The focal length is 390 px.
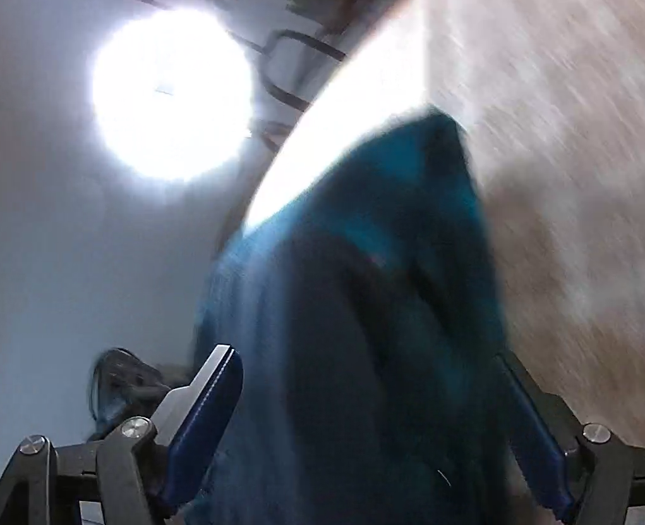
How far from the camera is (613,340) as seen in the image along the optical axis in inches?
3.62

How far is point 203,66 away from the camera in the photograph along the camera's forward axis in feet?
2.09

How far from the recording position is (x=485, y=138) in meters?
0.18

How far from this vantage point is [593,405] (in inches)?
3.60

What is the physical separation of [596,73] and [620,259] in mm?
82

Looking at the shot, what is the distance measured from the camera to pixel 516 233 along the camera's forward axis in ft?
0.47

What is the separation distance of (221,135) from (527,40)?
0.64 meters

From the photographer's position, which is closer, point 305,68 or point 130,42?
point 130,42

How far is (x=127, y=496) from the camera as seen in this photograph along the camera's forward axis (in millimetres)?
58

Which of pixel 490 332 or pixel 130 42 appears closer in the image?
pixel 490 332

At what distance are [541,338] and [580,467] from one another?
2.47 inches

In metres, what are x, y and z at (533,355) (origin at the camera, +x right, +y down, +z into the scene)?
(0.073, 0.033, 0.119)

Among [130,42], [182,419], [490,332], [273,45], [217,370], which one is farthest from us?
[273,45]

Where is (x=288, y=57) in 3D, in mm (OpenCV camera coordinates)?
(-117, -632, 1097)

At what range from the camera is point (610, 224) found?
10.3cm

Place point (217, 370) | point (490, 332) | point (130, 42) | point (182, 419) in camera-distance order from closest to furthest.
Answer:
point (182, 419), point (217, 370), point (490, 332), point (130, 42)

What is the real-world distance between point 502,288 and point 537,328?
0.03 meters

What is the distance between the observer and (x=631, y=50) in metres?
0.10

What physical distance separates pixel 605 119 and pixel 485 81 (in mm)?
92

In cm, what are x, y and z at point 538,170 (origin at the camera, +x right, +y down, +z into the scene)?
(8.8, -3.7, 14.0)

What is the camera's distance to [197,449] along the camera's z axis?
0.09 metres

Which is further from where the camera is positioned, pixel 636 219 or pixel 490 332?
pixel 490 332

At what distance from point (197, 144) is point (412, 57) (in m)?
0.53
